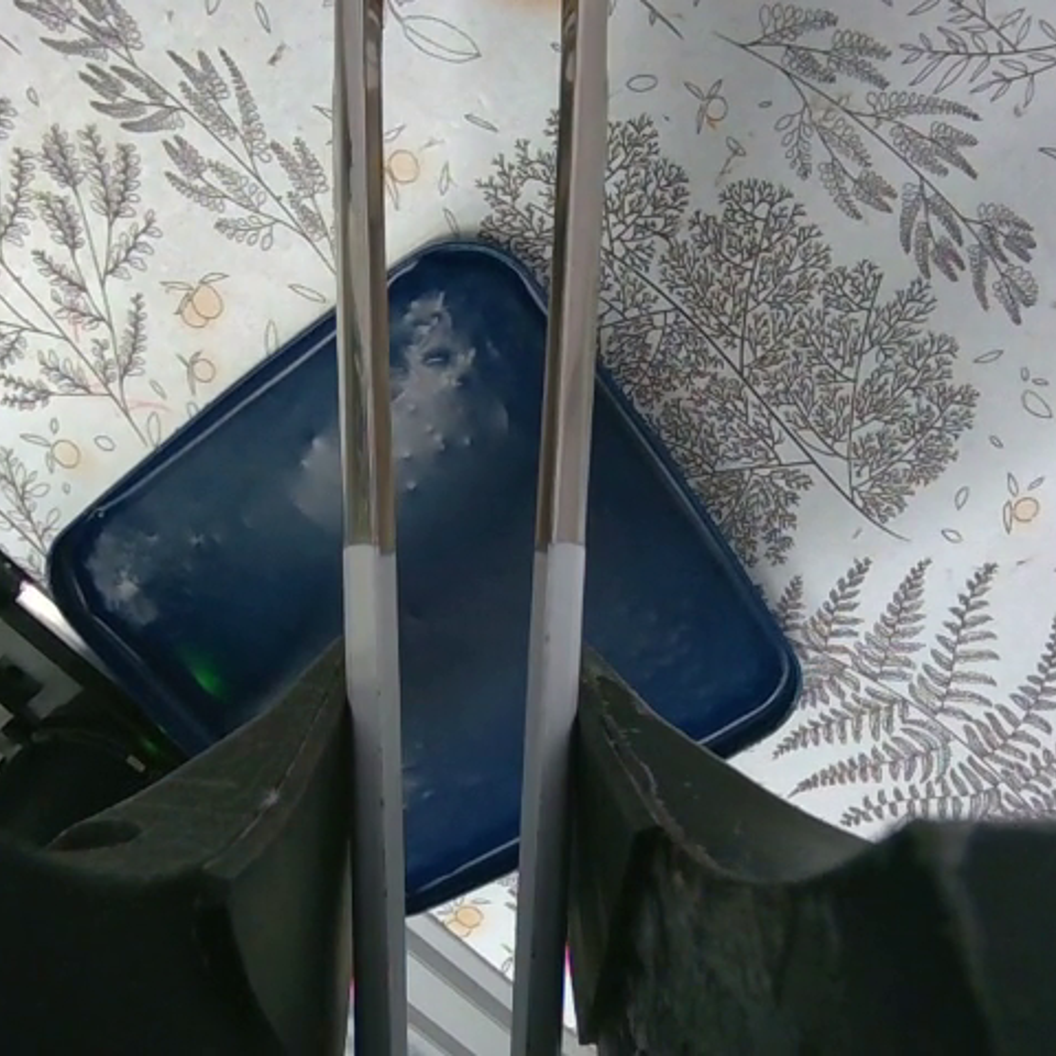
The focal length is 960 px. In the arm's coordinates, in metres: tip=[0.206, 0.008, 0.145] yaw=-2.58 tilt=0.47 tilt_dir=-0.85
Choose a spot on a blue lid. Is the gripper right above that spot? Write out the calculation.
Blue lid: pixel (196, 566)
Spot straight below the gripper: (507, 408)
Error right in the picture ≈ -0.101 m
Error up in the picture ≈ -0.055 m
Picture right, in the arm's axes = (cos(yaw), sin(yaw)) = (cos(-2.58), sin(-2.58)) = (-0.846, -0.533)
Picture up, in the arm's axes = (-sin(yaw), cos(yaw)) = (0.533, -0.846)
Move = error right × picture right + error up × picture up = -0.101 × (-0.846, -0.533) + (-0.055) × (0.533, -0.846) = (0.056, 0.100) m
Target = tip + move = (0.206, 0.008) + (0.056, 0.100) = (0.262, 0.108) m
Length of the move = √(0.056² + 0.100²) = 0.115 m
Lined up (within 0.02 m)? 0.115 ≥ 0.02, so no
